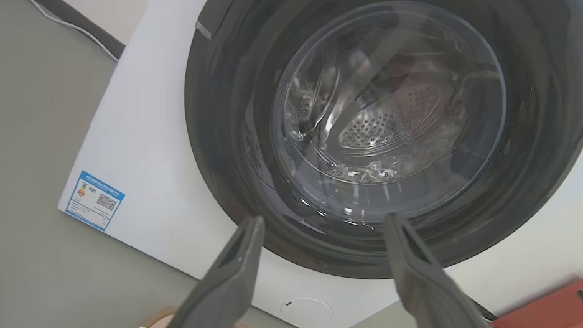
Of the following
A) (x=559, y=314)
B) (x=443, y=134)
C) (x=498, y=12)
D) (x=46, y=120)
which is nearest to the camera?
(x=498, y=12)

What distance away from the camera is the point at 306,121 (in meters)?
0.401

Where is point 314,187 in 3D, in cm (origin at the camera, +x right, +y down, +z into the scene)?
(3.3, 3.4, 43.0)

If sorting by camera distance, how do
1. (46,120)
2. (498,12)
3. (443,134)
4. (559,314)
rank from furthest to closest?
(559,314)
(46,120)
(443,134)
(498,12)

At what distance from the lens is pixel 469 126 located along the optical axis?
1.214ft

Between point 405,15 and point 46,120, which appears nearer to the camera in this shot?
point 405,15

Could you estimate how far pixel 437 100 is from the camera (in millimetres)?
367

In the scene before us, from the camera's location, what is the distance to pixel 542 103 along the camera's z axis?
0.307 m

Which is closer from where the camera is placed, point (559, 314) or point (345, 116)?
point (345, 116)

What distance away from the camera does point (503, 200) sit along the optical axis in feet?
1.196

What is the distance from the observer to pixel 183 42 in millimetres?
337

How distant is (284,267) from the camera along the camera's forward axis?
516mm

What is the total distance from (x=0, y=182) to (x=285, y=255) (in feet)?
1.506

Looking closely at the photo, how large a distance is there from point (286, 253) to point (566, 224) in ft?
3.214

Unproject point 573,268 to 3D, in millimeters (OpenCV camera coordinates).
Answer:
(1028, 381, 945)

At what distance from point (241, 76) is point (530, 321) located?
1371 millimetres

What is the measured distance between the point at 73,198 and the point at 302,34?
16.55 inches

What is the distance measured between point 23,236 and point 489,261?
1221 mm

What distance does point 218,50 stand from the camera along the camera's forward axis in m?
0.321

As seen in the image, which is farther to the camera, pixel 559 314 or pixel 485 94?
pixel 559 314

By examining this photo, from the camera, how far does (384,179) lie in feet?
1.442

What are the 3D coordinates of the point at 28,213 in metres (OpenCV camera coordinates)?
(-0.405, 0.077, 0.493)

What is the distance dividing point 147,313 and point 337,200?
35.4 cm
